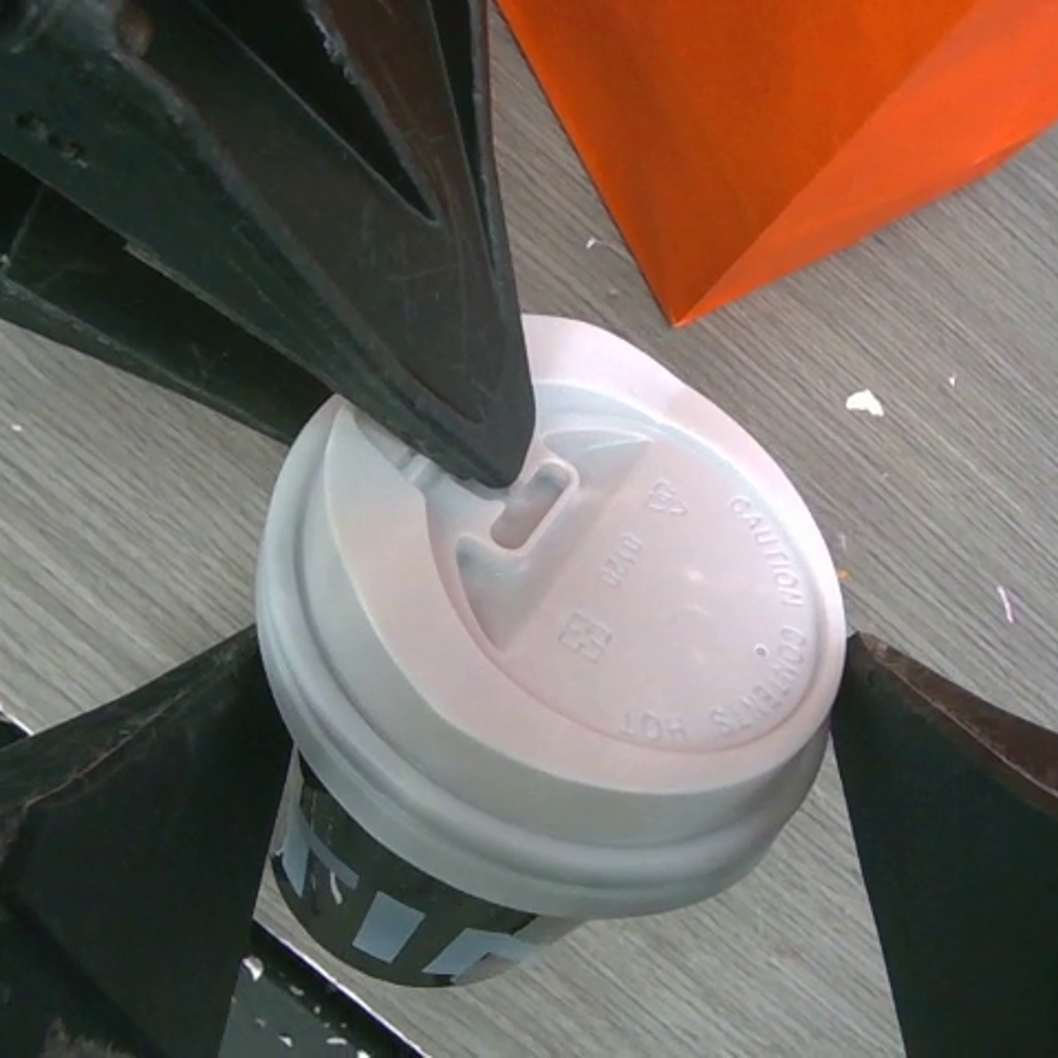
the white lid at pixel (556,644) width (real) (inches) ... 3.2
